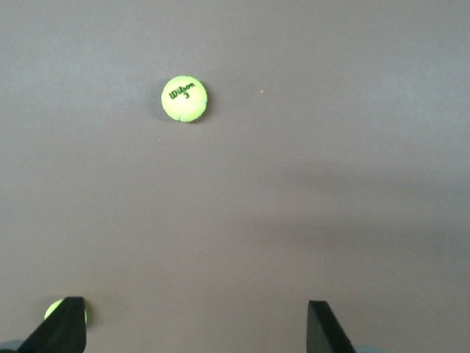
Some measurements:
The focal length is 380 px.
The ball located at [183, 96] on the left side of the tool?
Yep
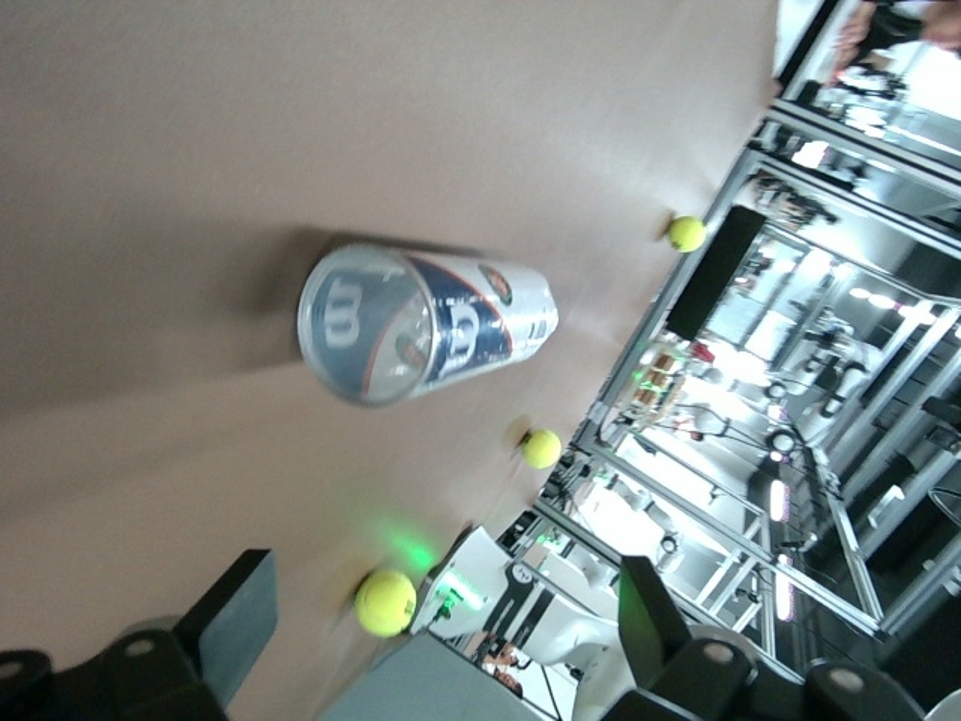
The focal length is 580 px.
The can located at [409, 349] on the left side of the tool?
Yep
